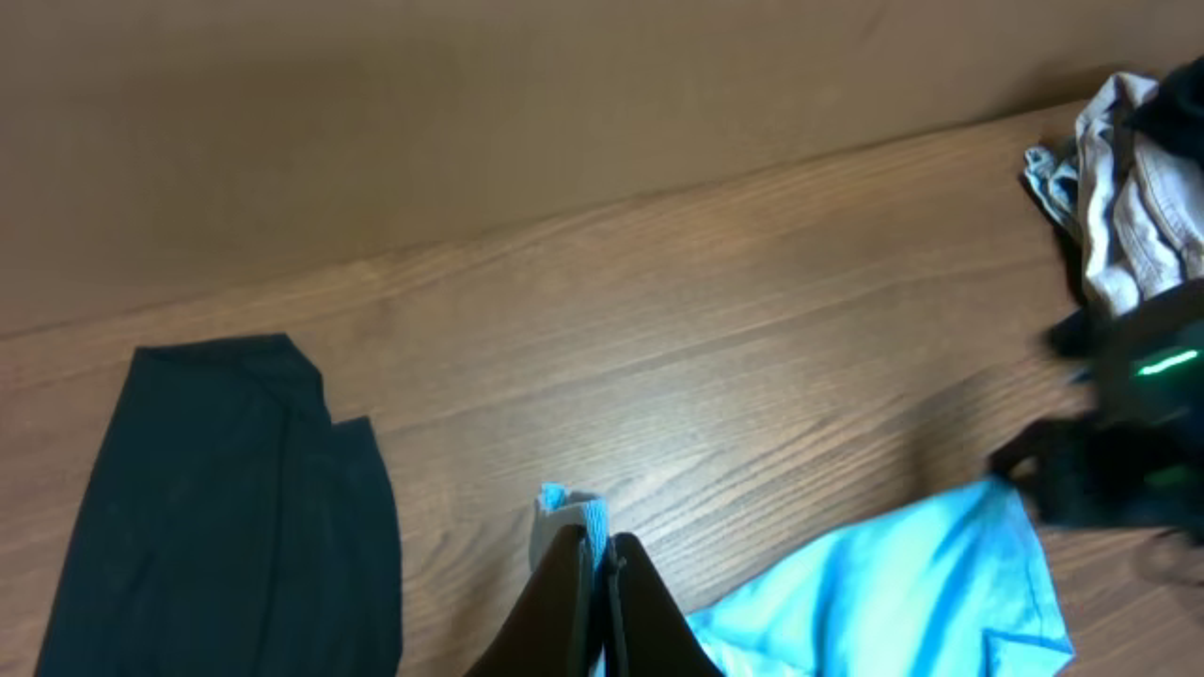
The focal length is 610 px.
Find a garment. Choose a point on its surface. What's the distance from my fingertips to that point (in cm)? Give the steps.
Where the fingertips would meet: pixel (598, 556), depth: about 9.5 cm
Garment: pixel (232, 580), depth: about 43.0 cm
Forward = object depth - fingertip depth = 43.0 - 9.5 = 33.5 cm
Right of the fingertips: about -26.3 cm
Down from the fingertips: about 13.7 cm
Straight-line distance = sqrt(forward^2 + right^2 + down^2) = sqrt(33.5^2 + (-26.3)^2 + 13.7^2) = 44.7 cm
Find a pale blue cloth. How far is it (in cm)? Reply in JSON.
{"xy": [917, 598], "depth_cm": 44.1}
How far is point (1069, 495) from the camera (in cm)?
35.0
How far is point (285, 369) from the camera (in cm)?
49.8
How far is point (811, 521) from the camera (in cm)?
48.6
